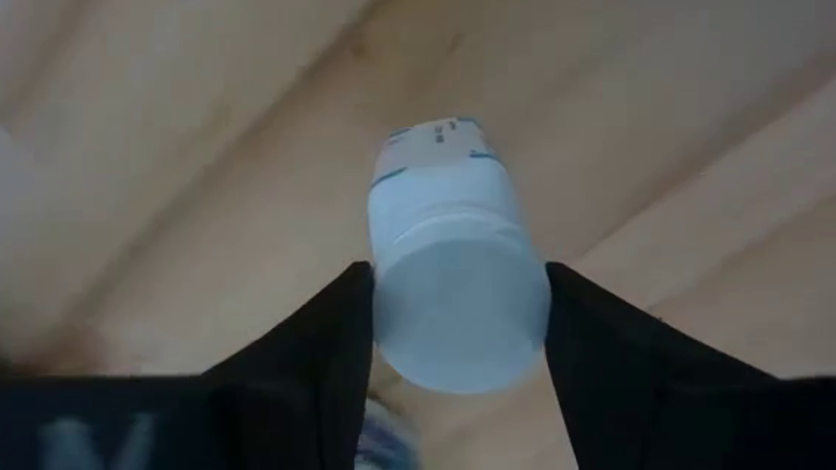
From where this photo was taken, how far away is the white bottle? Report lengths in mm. 98 mm
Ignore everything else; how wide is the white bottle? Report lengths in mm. 34 mm
